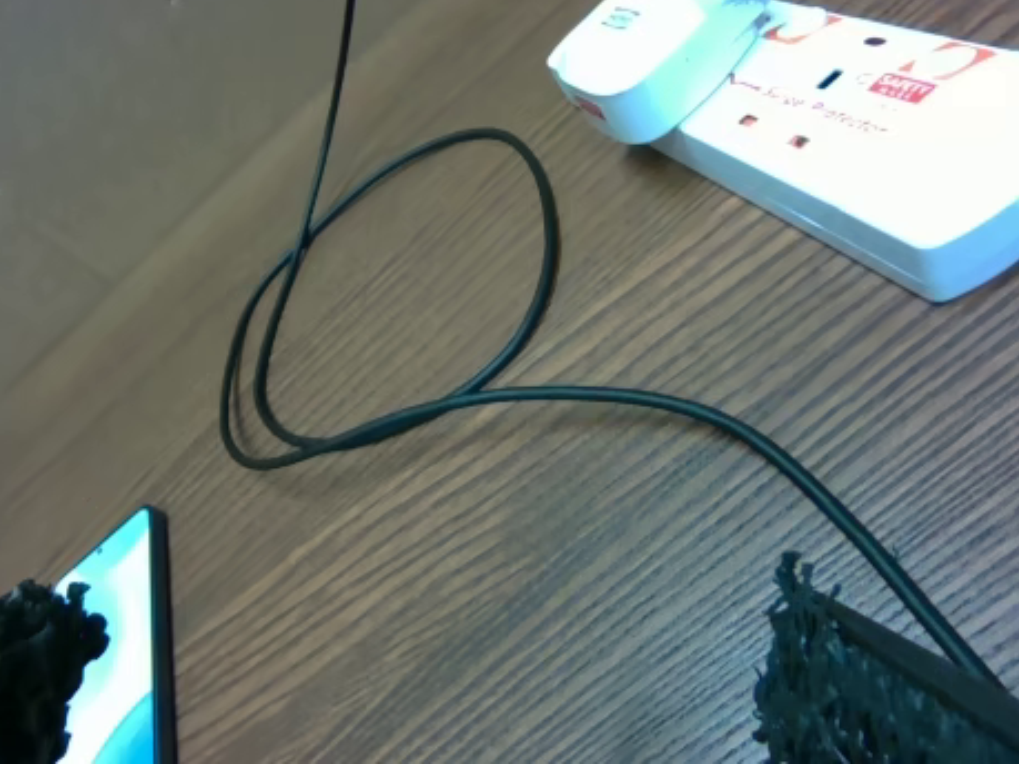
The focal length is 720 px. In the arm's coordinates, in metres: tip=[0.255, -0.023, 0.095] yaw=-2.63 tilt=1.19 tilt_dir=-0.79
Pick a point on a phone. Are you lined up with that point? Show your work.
Phone: at (123, 700)
Where the gripper would land if lowered vertically: (696, 759)
Error right in the image ≈ -0.217 m
Error up in the image ≈ 0.040 m
Image right, in the arm's axes = (cos(yaw), sin(yaw)) = (cos(-2.63), sin(-2.63)) = (-0.872, -0.490)
Image up, in the arm's axes = (-sin(yaw), cos(yaw)) = (0.490, -0.872)
Move = error right · image right + error up · image up = -0.217 · (-0.872, -0.490) + 0.040 · (0.490, -0.872) = (0.209, 0.071) m
Target = tip + move = (0.255, -0.023) + (0.209, 0.071) = (0.464, 0.048) m
Distance to move = √(0.209² + 0.071²) = 0.221 m
Lined up (within 0.02 m)? 0.221 ≥ 0.02, so no
